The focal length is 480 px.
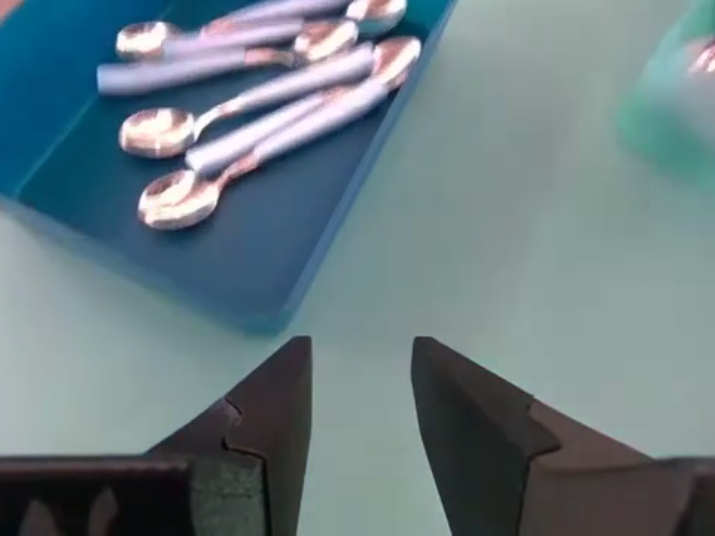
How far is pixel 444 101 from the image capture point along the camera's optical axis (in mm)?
304

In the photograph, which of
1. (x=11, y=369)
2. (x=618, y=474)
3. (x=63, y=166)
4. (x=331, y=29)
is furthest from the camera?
(x=331, y=29)

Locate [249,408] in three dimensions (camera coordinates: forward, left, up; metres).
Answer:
(0.070, 0.016, -0.021)

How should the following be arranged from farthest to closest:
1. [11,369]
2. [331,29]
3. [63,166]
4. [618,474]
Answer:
[331,29] → [63,166] → [11,369] → [618,474]

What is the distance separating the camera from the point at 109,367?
225 mm

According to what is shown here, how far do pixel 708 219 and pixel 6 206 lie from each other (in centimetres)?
36.1

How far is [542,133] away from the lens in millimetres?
302

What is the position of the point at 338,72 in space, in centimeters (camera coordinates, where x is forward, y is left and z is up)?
(28.9, 1.2, 11.7)

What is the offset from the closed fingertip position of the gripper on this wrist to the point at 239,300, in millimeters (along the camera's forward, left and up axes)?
(134, 62, 4)

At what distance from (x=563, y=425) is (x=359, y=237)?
0.202 m

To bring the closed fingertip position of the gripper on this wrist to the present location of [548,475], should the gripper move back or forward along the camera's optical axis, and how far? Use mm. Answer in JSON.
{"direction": "back", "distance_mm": 54}

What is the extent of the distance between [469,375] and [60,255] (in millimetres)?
237

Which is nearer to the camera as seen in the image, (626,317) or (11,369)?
(11,369)

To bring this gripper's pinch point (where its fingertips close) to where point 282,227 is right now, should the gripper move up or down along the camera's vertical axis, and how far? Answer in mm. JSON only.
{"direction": "up", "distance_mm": 42}

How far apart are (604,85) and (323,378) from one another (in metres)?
0.258

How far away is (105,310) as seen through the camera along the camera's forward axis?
234 mm

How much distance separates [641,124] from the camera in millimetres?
298

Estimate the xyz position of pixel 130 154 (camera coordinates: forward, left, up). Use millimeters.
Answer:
(267, 131, 66)

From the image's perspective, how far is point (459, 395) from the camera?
3.11 inches

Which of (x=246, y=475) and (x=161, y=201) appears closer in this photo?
(x=246, y=475)

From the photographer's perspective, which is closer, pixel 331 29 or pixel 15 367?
pixel 15 367

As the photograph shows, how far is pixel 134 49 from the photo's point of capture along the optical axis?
0.903 ft

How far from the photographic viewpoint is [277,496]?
6.5 cm

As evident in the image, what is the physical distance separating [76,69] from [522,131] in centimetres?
26.4

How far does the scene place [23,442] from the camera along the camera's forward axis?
20.8 centimetres

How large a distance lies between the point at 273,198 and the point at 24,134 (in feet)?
0.451

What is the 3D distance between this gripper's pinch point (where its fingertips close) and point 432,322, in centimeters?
14.6
